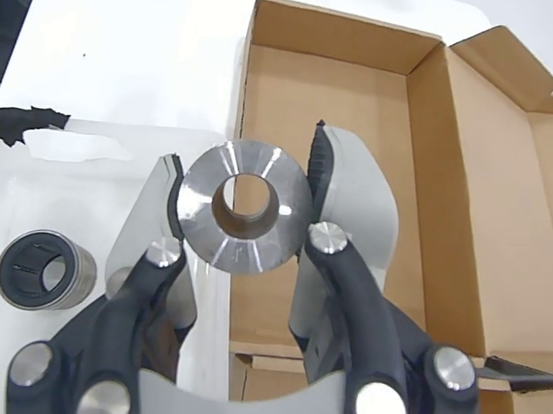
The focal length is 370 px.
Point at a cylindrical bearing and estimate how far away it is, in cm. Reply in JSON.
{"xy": [43, 272], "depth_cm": 27.9}
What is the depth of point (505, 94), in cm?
46.3
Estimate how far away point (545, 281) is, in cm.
38.1
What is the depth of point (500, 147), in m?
0.403
